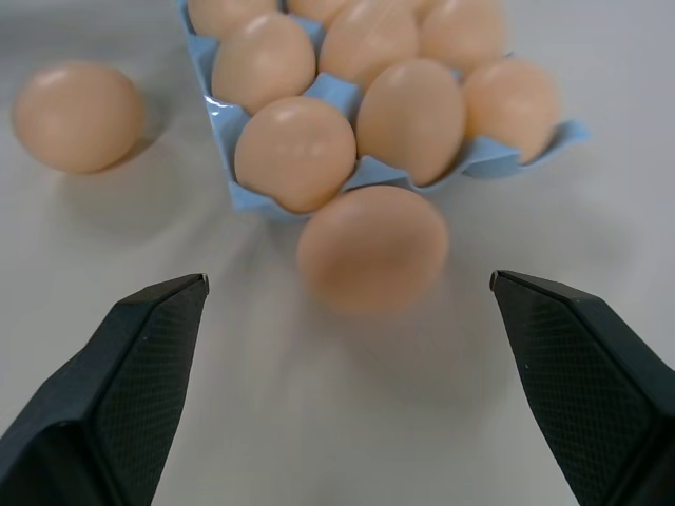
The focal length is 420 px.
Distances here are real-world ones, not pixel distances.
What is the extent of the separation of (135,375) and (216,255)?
89mm

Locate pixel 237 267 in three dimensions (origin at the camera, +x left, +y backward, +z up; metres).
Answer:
(0.033, -0.146, -0.005)

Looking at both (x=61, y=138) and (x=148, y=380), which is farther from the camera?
(x=61, y=138)

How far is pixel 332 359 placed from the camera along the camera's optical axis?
12.7cm

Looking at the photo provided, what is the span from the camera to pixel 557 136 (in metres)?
0.155

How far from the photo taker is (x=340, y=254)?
0.119 m

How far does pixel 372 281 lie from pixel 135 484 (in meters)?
0.076

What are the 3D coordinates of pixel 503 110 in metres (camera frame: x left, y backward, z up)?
(-0.059, -0.142, 0.049)

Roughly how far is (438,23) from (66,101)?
5.77 inches

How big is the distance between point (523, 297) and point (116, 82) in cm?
16.2

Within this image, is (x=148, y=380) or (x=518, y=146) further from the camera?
(x=518, y=146)

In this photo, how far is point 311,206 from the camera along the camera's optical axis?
140 mm

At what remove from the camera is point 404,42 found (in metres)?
0.164

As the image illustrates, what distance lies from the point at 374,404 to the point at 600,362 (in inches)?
2.67

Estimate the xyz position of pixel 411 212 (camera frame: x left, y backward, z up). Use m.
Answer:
(-0.023, -0.120, 0.012)

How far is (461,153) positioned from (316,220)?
0.201ft

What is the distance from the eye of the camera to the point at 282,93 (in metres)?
0.160

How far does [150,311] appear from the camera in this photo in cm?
7.1

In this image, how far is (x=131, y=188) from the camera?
0.170 metres

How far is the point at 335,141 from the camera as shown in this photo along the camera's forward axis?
5.30 inches

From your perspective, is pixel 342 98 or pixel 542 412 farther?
pixel 342 98
